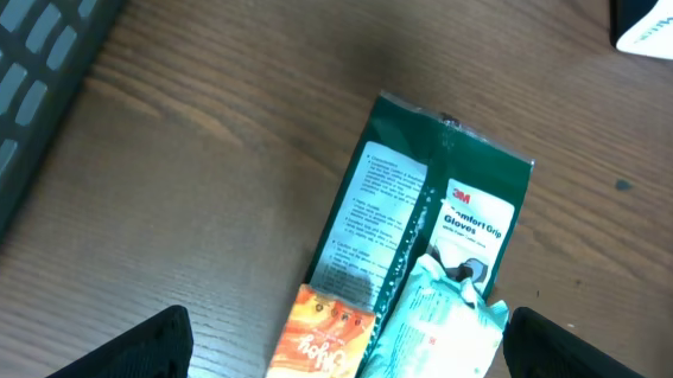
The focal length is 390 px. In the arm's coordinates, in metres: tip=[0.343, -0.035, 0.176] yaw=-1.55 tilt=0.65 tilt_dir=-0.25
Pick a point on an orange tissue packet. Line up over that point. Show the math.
Orange tissue packet: pixel (323, 341)
Going straight down, the gripper lands at: (293, 281)
Error right in the picture ≈ 0.017 m
Error up in the picture ≈ -0.033 m
Picture right, in the arm's axes = (cos(yaw), sin(yaw)) = (cos(-1.55), sin(-1.55)) = (0.021, -1.000)
Picture up, in the arm's axes = (-sin(yaw), cos(yaw)) = (1.000, 0.021)
Move = error right × picture right + error up × picture up = 0.017 × (0.021, -1.000) + (-0.033) × (1.000, 0.021) = (-0.033, -0.018) m
Target = tip + move = (0.343, -0.035) + (-0.033, -0.018) = (0.310, -0.053) m
Length of the move = √((-0.033)² + (-0.018)²) = 0.038 m
Lined up already (within 0.02 m)? 0.038 ≥ 0.02, so no
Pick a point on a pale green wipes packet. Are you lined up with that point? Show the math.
Pale green wipes packet: pixel (429, 364)
Going straight down, the gripper lands at: (293, 281)
Error right in the picture ≈ 0.086 m
Error up in the picture ≈ -0.051 m
Picture right, in the arm's axes = (cos(yaw), sin(yaw)) = (cos(-1.55), sin(-1.55)) = (0.021, -1.000)
Picture up, in the arm's axes = (-sin(yaw), cos(yaw)) = (1.000, 0.021)
Move = error right × picture right + error up × picture up = 0.086 × (0.021, -1.000) + (-0.051) × (1.000, 0.021) = (-0.049, -0.087) m
Target = tip + move = (0.343, -0.035) + (-0.049, -0.087) = (0.294, -0.122) m
Length of the move = √((-0.049)² + (-0.087)²) = 0.100 m
Lined up (within 0.02 m)? 0.100 ≥ 0.02, so no
